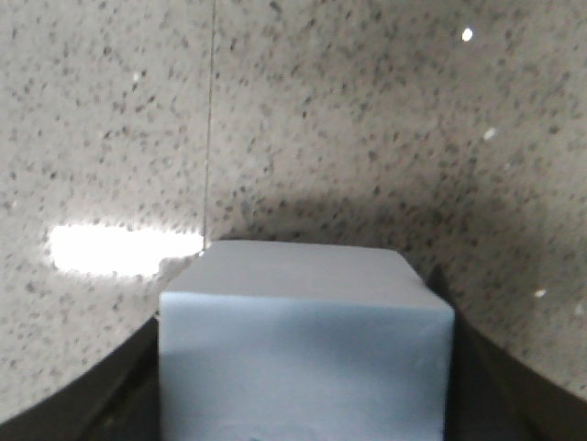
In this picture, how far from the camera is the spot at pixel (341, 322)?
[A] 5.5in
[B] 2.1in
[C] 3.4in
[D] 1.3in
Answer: C
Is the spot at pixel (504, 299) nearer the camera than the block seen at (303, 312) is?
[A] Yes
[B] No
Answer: B
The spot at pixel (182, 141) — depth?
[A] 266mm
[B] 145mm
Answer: B
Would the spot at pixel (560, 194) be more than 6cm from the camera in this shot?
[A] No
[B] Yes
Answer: B
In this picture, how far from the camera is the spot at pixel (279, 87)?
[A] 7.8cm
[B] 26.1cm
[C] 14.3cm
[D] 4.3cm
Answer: C
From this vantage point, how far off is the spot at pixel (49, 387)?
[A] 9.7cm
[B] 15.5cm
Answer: B
